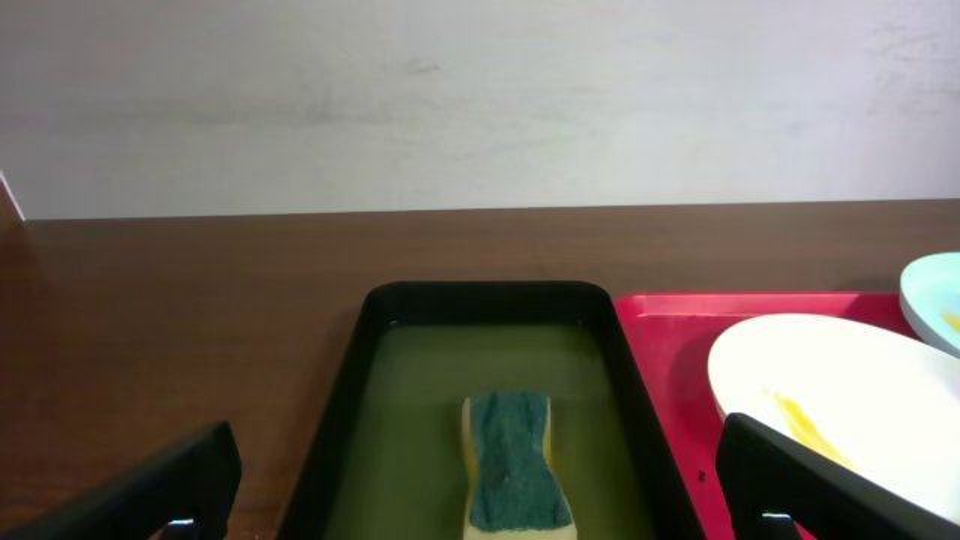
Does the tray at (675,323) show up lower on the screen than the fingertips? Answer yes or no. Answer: No.
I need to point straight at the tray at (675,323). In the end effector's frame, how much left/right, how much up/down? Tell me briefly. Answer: Move the gripper 16.1 cm right and 14.4 cm down.
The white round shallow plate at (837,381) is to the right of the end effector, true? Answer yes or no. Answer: Yes
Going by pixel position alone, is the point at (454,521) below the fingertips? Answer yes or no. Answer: Yes.
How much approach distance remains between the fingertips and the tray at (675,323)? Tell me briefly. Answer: Approximately 27.3 cm.
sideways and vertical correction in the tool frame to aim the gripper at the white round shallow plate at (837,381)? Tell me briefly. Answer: Move 25.1 cm right and 14.8 cm down.
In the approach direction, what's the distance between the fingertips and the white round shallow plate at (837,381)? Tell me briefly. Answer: The white round shallow plate at (837,381) is 20.1 cm ahead.
